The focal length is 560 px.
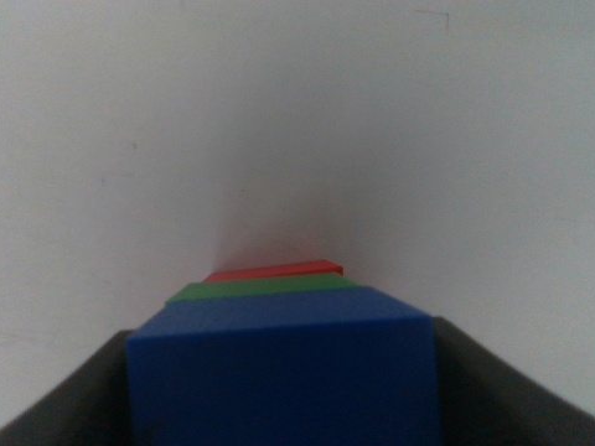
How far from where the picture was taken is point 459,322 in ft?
0.799

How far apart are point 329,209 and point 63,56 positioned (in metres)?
0.133

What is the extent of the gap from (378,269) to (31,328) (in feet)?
0.494

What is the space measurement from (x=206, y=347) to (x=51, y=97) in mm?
183

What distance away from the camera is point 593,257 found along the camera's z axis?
24.7cm

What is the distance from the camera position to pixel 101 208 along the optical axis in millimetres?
239

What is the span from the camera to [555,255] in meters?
0.246

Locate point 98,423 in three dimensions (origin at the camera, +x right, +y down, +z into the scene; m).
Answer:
(-0.031, 0.032, 0.087)

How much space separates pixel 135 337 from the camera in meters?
0.098

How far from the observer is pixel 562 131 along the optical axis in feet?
0.816

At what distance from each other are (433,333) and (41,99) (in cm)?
20.4

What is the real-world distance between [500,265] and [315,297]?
0.120 m

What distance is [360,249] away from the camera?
0.243 meters

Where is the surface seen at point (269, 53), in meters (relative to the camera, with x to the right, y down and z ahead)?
(-0.012, -0.074, 0.245)

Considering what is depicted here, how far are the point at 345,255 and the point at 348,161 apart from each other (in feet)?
0.134

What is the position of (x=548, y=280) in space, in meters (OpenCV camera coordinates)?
(0.107, 0.025, 0.246)

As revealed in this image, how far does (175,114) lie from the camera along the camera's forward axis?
242mm

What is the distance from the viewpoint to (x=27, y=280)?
0.237m
